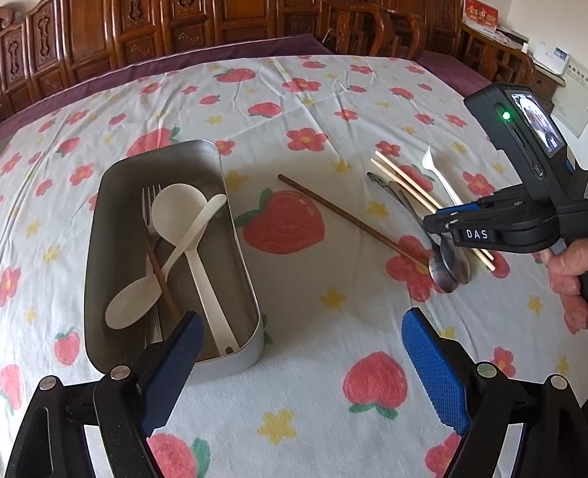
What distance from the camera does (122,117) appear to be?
39.6 cm

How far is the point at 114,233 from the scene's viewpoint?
0.759ft

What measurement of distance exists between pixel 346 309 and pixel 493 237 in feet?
0.410

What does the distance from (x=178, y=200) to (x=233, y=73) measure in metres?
0.380

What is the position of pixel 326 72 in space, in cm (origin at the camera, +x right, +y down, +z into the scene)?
(6.3, -33.8, 50.5)

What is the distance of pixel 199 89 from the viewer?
17.55 inches

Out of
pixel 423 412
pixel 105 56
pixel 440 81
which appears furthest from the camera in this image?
pixel 105 56

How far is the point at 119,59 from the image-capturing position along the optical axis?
866 mm

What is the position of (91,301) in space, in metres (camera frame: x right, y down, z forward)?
(-0.144, 0.044, 0.162)

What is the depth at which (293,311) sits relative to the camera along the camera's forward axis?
0.716ft

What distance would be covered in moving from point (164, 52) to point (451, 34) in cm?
144.9

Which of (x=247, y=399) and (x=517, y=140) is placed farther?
(x=247, y=399)

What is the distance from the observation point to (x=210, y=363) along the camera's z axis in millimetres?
144

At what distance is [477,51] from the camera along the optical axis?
1.003 m

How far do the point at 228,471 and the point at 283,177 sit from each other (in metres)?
0.277

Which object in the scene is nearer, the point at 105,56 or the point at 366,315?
the point at 366,315

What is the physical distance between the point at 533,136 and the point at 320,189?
216 millimetres

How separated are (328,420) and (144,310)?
15.4 cm

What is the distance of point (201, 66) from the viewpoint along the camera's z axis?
51.8 centimetres

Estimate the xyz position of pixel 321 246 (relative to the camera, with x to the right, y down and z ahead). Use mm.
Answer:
(24, 7, 255)

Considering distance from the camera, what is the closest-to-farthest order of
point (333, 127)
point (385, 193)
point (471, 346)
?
point (471, 346) → point (385, 193) → point (333, 127)

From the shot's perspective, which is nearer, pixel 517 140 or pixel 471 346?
pixel 517 140

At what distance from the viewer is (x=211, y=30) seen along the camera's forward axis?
0.916 meters
